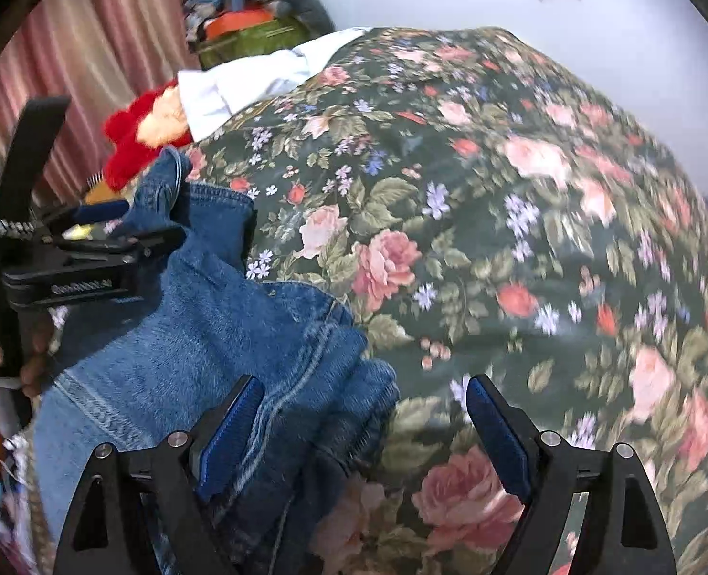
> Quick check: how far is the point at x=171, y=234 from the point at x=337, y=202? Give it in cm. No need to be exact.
13 cm
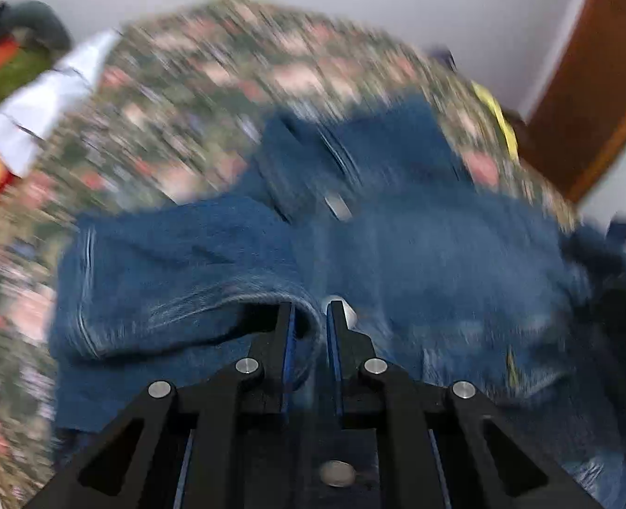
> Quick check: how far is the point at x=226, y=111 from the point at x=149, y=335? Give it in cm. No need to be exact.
24 cm
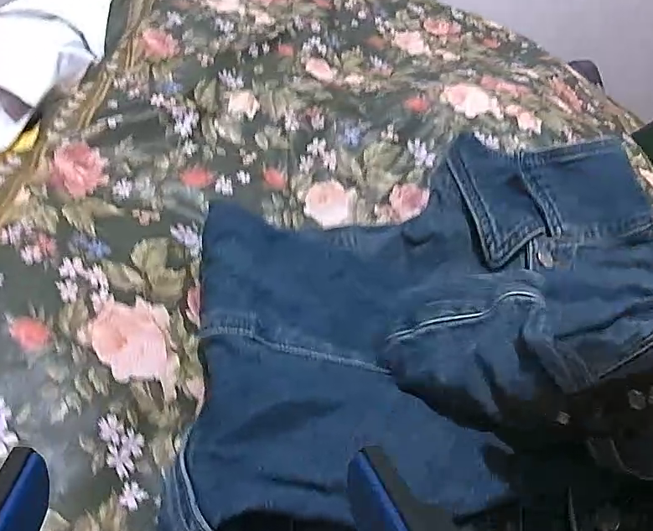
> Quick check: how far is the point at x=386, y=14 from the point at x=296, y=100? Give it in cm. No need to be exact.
34 cm
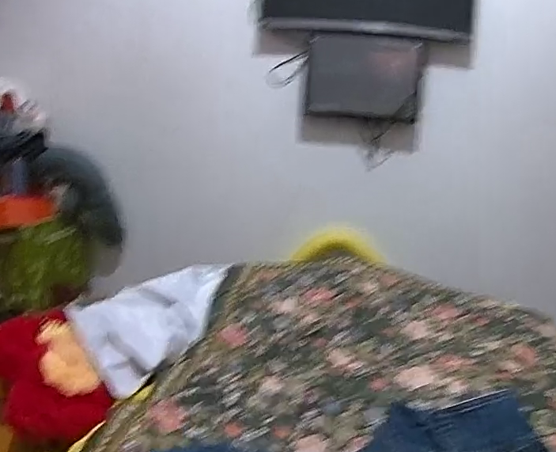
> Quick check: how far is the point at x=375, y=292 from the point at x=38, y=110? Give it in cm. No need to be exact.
152 cm
